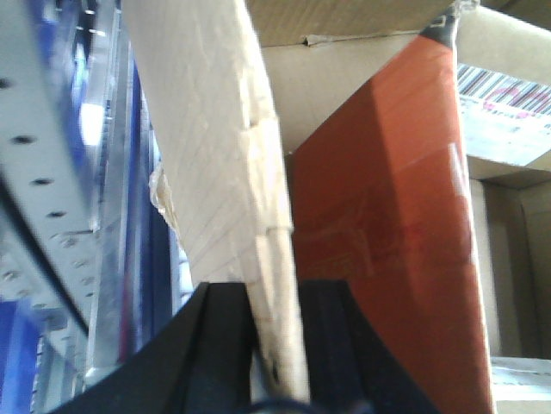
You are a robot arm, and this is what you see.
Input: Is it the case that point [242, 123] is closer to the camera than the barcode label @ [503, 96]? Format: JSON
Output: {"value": true}
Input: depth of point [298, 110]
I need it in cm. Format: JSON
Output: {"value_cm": 31.4}
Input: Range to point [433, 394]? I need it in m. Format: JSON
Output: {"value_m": 0.135}
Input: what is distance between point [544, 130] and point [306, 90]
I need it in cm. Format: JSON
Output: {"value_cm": 15.5}
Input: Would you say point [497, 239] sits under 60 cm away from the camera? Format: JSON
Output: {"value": true}
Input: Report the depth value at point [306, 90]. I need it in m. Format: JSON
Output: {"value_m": 0.321}
